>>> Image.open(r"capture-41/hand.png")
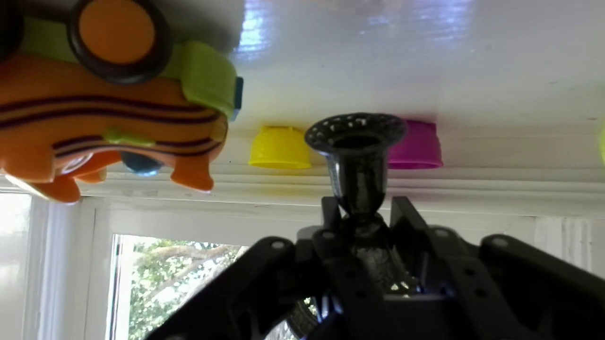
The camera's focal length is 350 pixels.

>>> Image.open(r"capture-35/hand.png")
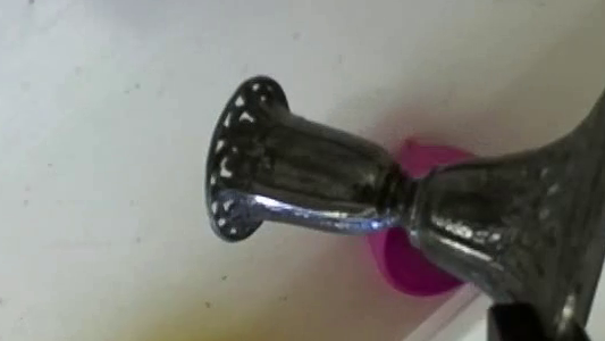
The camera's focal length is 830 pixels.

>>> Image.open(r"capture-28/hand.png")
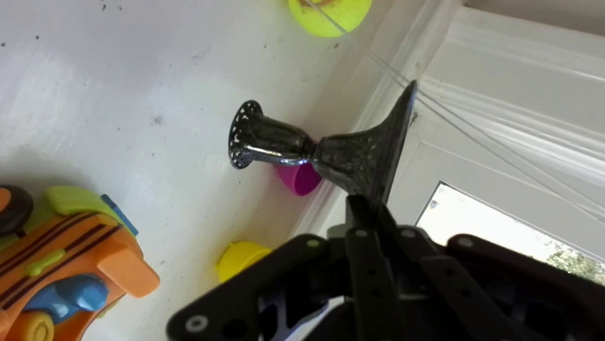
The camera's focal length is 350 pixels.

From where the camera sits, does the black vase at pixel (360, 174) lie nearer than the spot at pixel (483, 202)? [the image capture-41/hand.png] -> Yes
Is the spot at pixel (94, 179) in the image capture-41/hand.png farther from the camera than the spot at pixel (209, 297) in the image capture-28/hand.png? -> Yes
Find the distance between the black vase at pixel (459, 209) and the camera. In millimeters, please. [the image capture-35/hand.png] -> 176
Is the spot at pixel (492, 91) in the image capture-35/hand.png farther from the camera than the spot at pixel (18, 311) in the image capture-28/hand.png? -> Yes
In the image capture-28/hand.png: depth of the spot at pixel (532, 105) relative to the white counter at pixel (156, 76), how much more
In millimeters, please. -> 104
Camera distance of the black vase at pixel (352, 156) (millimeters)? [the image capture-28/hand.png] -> 169
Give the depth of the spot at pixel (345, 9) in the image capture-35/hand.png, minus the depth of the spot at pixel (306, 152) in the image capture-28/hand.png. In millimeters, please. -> 96
